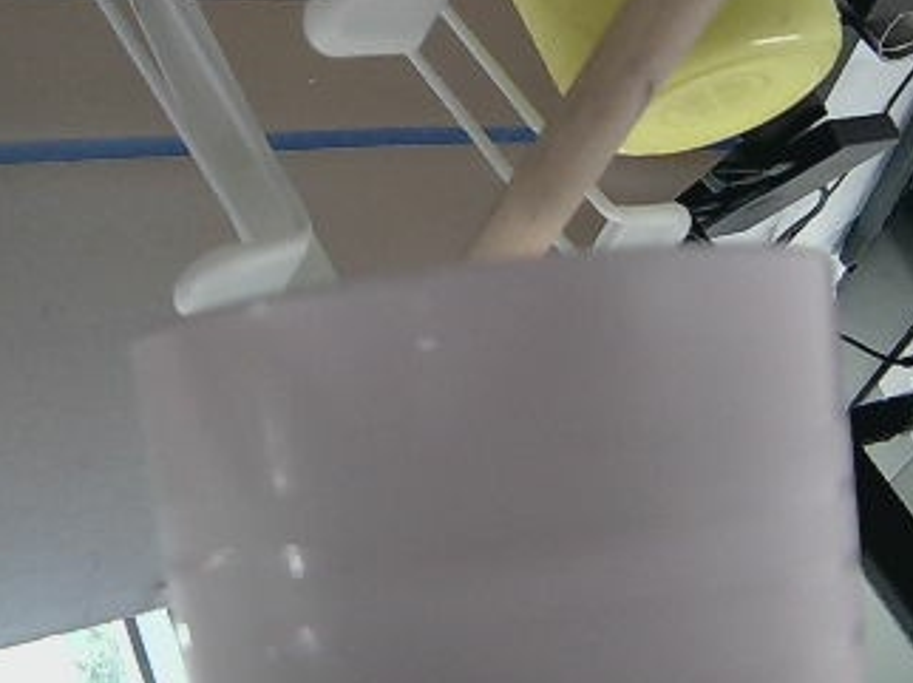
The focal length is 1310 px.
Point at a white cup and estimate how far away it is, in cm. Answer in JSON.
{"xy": [508, 525], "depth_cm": 9.1}
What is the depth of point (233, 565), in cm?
10.2
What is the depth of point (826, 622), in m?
0.105
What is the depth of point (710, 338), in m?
0.097
